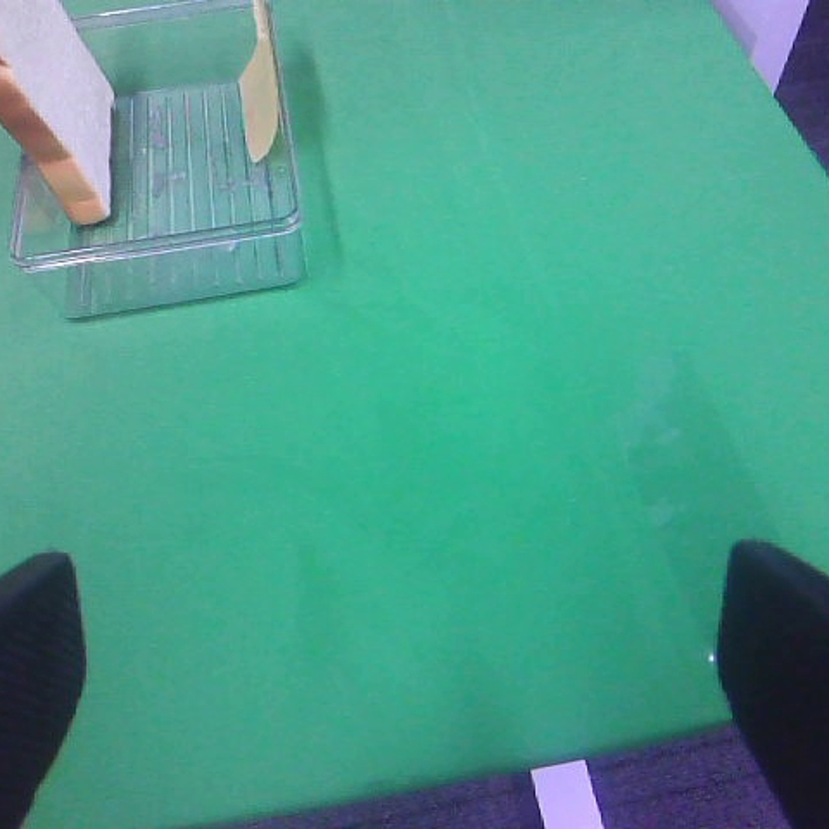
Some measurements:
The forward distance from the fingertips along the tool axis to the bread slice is 321 millimetres.
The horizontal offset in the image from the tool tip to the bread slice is 163 millimetres to the left.
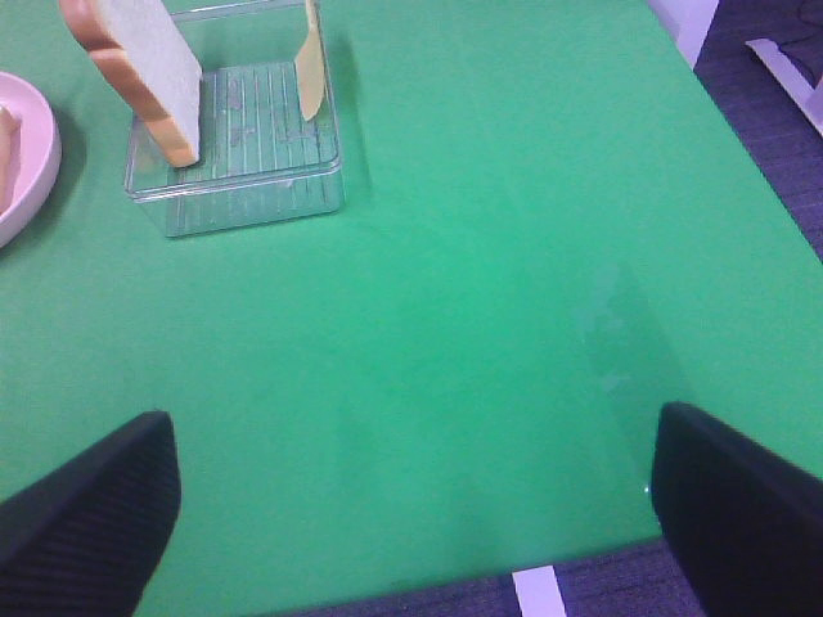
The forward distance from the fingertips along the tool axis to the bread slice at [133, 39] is 325 millimetres.
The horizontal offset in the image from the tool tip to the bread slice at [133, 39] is 163 millimetres to the left.
